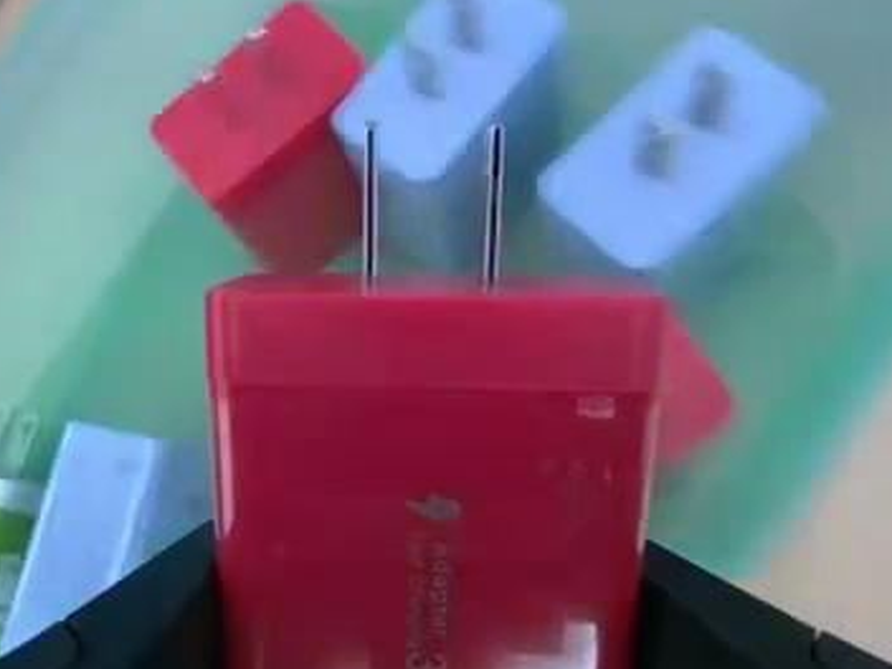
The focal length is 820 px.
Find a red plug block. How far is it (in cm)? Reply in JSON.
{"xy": [434, 411], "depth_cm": 8.0}
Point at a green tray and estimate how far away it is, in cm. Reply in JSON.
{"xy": [11, 297], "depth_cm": 25.0}
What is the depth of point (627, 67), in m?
0.217
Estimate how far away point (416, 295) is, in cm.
7.9
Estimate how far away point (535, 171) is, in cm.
19.7
